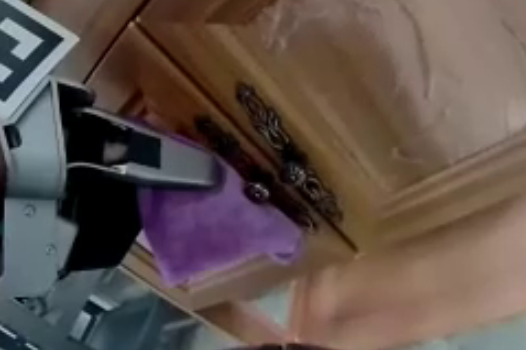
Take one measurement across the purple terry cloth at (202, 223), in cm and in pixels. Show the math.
True size ≈ 9.7 cm
Opposite edges: (146, 234), (276, 209)
Size in pixels = sqrt((276 - 146)^2 + (234 - 209)^2) = 132 px
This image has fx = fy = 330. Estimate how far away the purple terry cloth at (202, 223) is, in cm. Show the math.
Depth = focal length * true size / size in pixels = 330 * 9.7 / 132 = 24.2 cm
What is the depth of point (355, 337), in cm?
57.1
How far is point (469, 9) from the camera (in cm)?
17.7
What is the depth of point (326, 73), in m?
0.220
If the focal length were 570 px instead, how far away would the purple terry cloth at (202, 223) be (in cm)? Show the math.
Depth = focal length * true size / size in pixels = 570 * 9.7 / 132 = 41.9 cm
